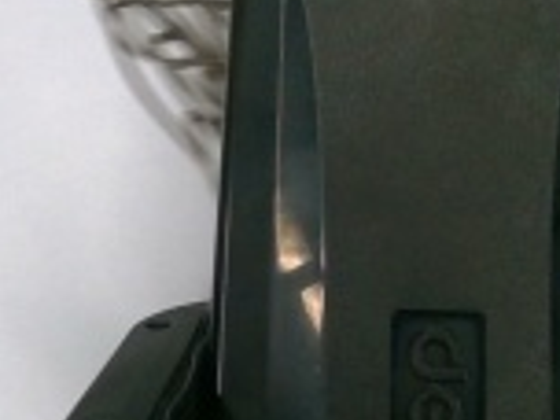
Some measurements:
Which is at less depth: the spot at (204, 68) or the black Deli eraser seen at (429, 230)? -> the black Deli eraser seen at (429, 230)
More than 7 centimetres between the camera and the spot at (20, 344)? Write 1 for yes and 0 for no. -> 1
